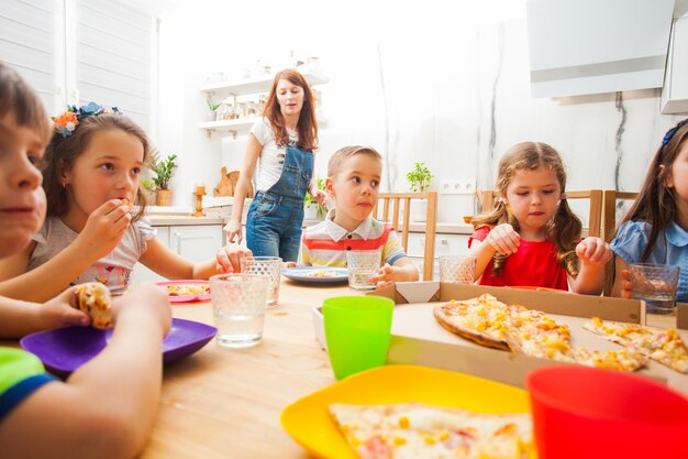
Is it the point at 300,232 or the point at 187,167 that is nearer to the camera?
the point at 300,232

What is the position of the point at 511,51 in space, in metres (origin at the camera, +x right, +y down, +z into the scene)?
(1.23, -1.30, 3.14)

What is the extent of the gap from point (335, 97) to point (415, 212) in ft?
4.32

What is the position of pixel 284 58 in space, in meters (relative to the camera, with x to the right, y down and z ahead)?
(-0.57, -1.62, 4.08)

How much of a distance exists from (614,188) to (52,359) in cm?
319

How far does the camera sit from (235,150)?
4410 millimetres

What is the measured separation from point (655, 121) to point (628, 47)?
0.54 m

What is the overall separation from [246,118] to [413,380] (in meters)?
3.78

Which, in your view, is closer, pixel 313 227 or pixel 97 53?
pixel 313 227

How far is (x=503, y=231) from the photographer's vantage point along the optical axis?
1.40 metres

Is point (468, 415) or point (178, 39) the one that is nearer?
point (468, 415)

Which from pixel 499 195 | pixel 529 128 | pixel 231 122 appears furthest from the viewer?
pixel 231 122

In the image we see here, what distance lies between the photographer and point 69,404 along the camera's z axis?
1.13 ft

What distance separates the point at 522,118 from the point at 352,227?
191cm

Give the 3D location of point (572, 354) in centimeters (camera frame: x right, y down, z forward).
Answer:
(34, 19, 64)

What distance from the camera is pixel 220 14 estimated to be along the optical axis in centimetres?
411

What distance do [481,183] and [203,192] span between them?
96.1 inches

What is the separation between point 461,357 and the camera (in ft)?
1.70

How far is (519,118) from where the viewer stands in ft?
10.3

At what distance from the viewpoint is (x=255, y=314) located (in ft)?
2.39

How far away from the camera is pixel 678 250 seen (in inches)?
56.5

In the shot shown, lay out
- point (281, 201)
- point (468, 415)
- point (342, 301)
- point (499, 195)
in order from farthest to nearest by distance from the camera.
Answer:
point (281, 201) → point (499, 195) → point (342, 301) → point (468, 415)

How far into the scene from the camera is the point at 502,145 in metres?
3.19
